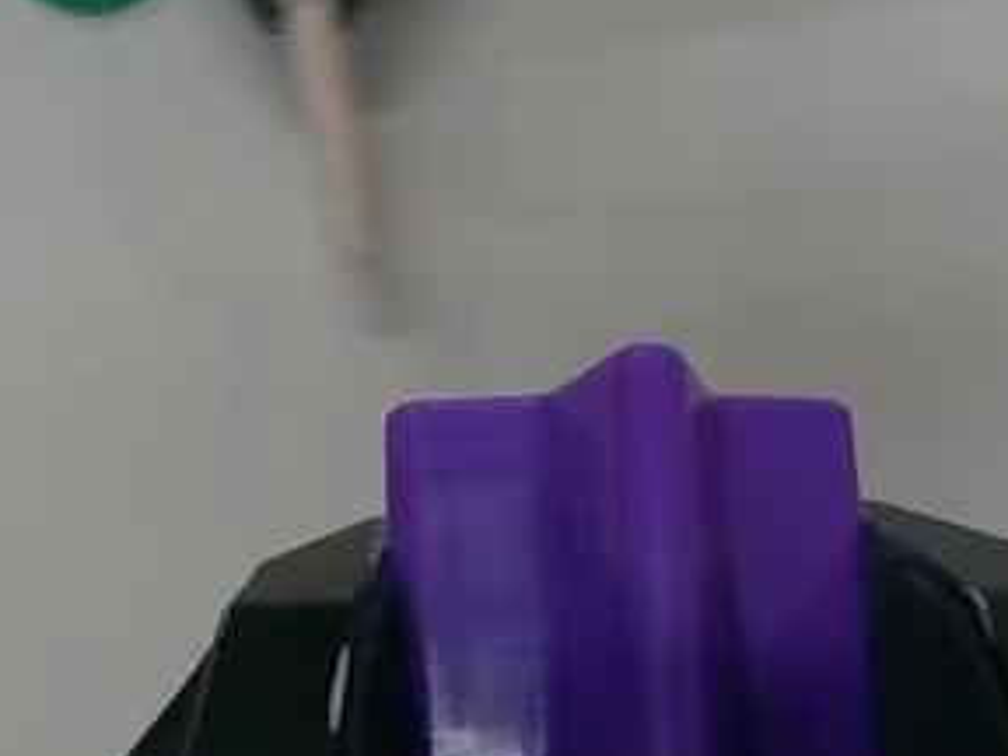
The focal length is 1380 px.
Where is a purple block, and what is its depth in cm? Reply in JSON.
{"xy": [628, 540], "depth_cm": 8.3}
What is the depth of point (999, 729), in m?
0.068
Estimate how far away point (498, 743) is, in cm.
8.4
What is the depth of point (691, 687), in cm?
7.9
